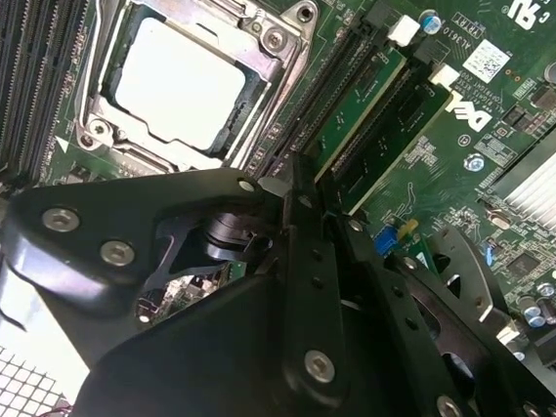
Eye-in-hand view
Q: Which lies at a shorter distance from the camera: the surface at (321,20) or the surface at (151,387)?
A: the surface at (151,387)
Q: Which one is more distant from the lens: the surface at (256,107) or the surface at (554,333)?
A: the surface at (554,333)
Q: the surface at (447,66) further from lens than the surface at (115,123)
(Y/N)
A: N
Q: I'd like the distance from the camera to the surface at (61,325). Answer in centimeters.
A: roughly 6.7 cm
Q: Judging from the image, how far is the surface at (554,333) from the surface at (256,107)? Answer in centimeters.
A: roughly 18.8 cm
